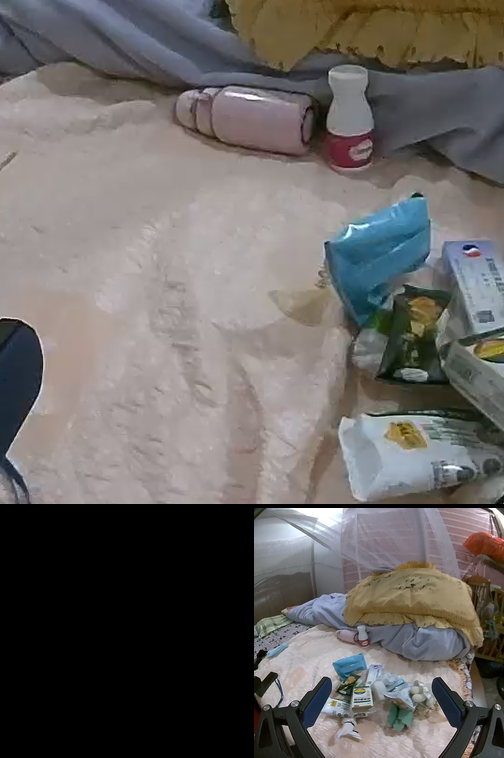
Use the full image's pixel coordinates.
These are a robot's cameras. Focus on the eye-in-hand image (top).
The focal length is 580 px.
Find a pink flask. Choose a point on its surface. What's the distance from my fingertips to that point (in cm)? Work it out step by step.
Where the fingertips would meet: pixel (283, 321), depth: about 13.1 cm
Pink flask: pixel (246, 118), depth: about 63.8 cm
Ahead = object depth - fingertip depth = 63.8 - 13.1 = 50.7 cm
Right of the fingertips: about -4.2 cm
Down from the fingertips: about -9.3 cm
Distance = sqrt(ahead^2 + right^2 + down^2) = sqrt(50.7^2 + (-4.2)^2 + (-9.3)^2) = 51.7 cm
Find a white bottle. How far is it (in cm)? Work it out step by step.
Pixel: (350, 118)
Edge pixels: (349, 65), (349, 170)
Span in the image = 170 - 65 = 105 px
True span: about 11.0 cm
Distance = focal length * true span / span in the image = 580 * 11.0 / 105 = 60.8 cm
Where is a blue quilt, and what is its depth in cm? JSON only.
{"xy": [103, 8], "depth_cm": 73.6}
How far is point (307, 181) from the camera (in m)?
0.593
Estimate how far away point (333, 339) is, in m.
0.400
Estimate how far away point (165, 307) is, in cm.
43.8
